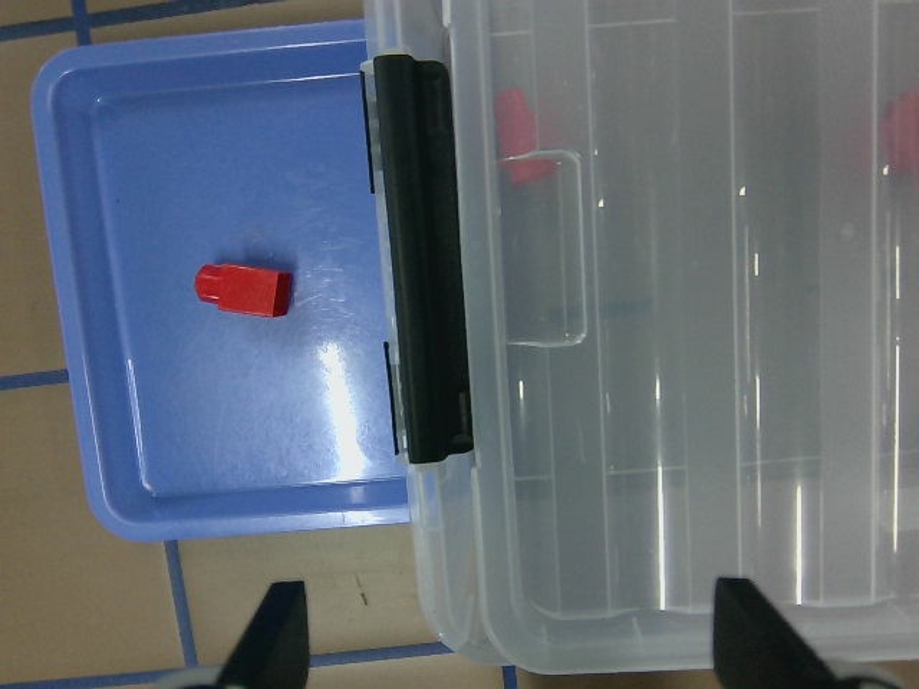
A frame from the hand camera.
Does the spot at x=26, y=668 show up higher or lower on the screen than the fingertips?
lower
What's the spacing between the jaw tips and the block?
32.9 centimeters
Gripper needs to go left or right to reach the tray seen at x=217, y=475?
left
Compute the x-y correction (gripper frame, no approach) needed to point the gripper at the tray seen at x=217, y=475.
left 18.9 centimeters, down 6.8 centimeters
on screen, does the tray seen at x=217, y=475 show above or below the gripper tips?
above
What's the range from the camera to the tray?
47.7 centimeters
